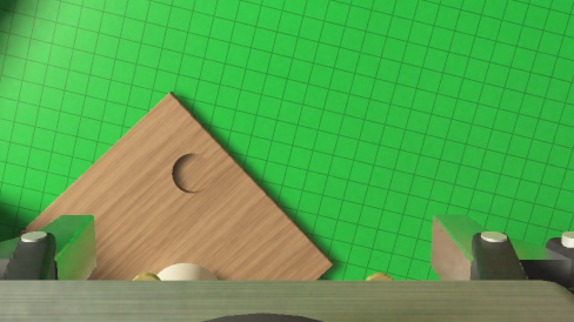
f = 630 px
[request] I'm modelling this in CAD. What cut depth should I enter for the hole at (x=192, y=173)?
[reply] 0.5cm
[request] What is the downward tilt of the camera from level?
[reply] 79 degrees
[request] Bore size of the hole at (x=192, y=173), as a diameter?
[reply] 2.0cm
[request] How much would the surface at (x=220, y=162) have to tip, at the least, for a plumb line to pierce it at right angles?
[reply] 0 degrees
